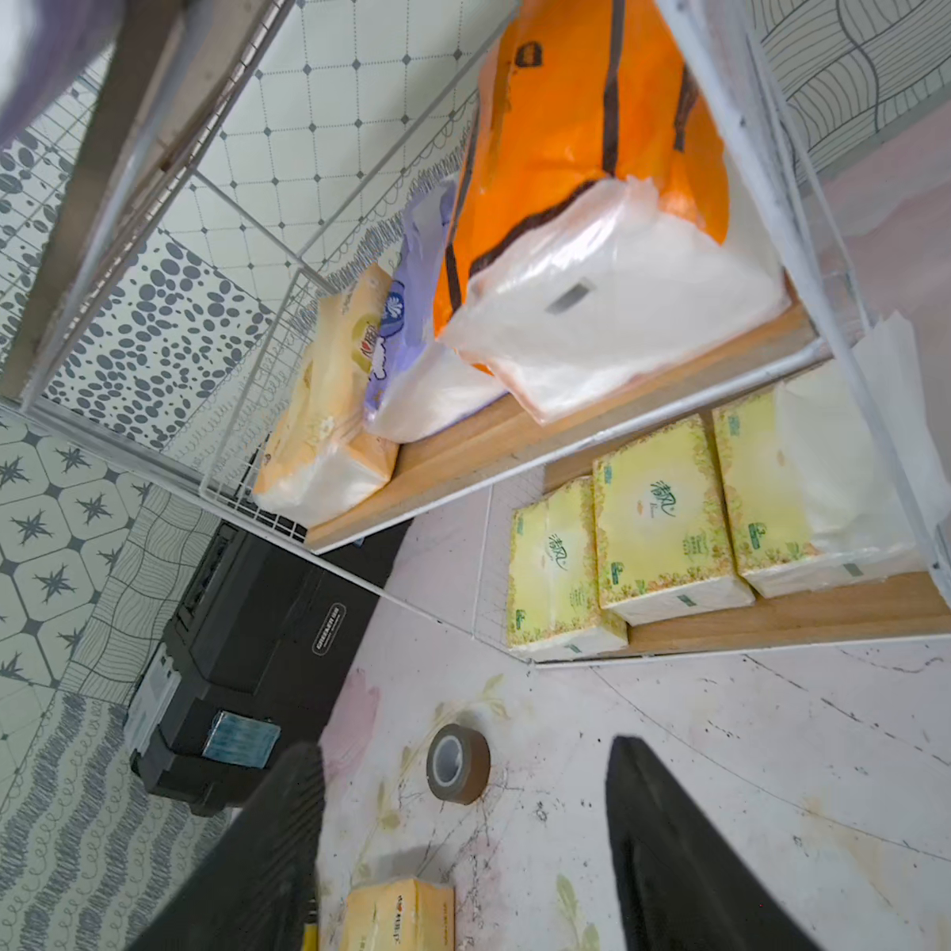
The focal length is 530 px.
(1) Is the tool tip closer to the pale yellow-green pack seen at column 659, row 509 or the brown tape roll?
Solution: the pale yellow-green pack
